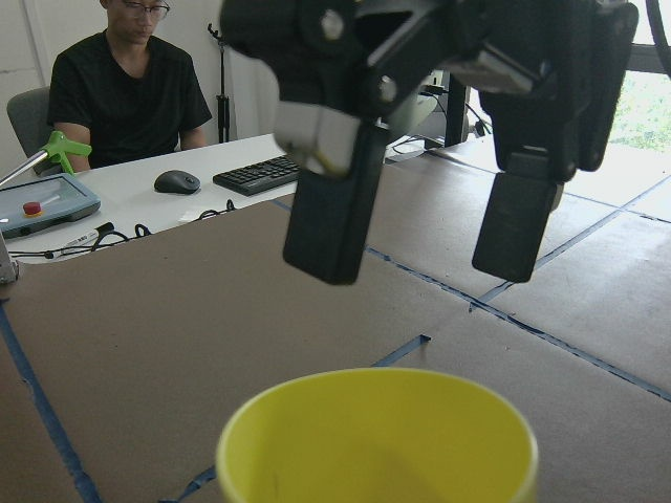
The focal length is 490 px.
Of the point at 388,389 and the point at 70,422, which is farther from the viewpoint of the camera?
the point at 70,422

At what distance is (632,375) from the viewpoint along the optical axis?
431 millimetres

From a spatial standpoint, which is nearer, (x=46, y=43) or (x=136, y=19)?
(x=136, y=19)

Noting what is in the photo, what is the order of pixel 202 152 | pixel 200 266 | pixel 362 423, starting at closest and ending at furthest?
pixel 362 423, pixel 200 266, pixel 202 152

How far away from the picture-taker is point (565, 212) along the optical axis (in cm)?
76.3

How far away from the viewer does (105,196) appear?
1.08 meters

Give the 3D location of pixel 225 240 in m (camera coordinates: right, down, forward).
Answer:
(-0.152, -0.019, 0.674)

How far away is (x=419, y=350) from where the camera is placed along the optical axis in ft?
1.52

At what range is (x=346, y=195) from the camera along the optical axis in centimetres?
15.3

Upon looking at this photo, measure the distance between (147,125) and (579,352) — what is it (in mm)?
1505

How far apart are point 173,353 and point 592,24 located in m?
0.42

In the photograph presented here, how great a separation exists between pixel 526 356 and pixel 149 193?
906mm

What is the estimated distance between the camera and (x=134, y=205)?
1.03 metres

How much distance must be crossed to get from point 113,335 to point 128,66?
4.304ft

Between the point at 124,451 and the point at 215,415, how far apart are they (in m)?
0.07

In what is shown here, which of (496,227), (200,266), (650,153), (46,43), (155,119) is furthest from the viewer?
(46,43)

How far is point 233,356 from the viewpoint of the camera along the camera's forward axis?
1.494 ft

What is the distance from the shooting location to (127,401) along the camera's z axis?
0.41 meters

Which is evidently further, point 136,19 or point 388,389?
point 136,19

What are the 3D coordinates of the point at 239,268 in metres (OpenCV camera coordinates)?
(-0.119, 0.018, 0.602)

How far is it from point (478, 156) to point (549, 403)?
0.72 meters

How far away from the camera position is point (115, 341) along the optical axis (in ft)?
1.56

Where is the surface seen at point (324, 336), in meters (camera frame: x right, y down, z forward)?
(-0.011, 0.082, 0.483)
